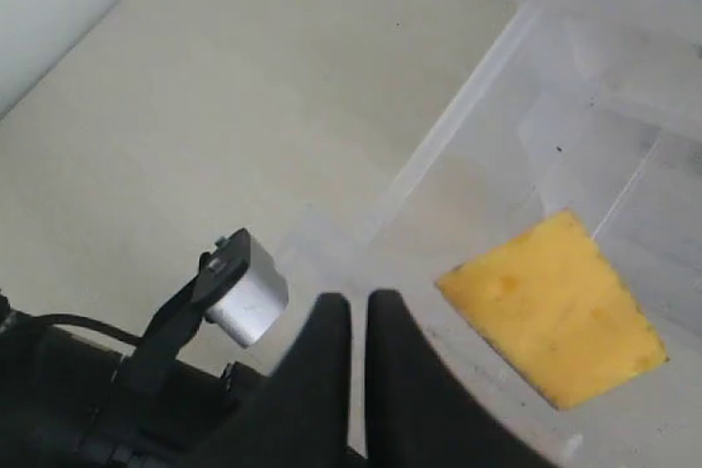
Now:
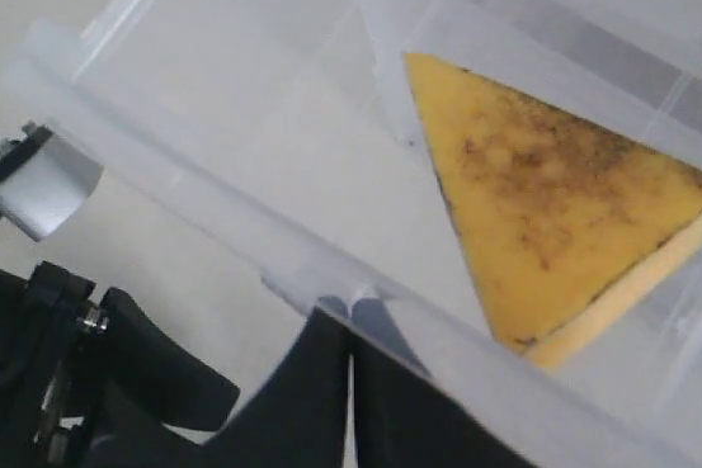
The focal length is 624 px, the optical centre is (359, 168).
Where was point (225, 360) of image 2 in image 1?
hidden
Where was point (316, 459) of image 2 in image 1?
on the gripper
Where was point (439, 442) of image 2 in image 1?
on the gripper
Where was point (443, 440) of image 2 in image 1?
on the gripper
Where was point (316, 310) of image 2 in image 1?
on the gripper
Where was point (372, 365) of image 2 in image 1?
on the gripper
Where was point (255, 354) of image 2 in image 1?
hidden
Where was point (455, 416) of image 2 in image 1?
on the gripper
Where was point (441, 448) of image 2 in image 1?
on the gripper
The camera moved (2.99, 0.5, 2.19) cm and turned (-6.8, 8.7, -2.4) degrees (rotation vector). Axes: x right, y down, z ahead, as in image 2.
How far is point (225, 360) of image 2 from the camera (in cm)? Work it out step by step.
Match in image 1: hidden, so can't triangulate
Depth by eye ≈ 32.5 cm
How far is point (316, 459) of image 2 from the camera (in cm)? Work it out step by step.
Match in image 1: it moves with the camera, so can't triangulate
Depth by eye ≈ 6.5 cm
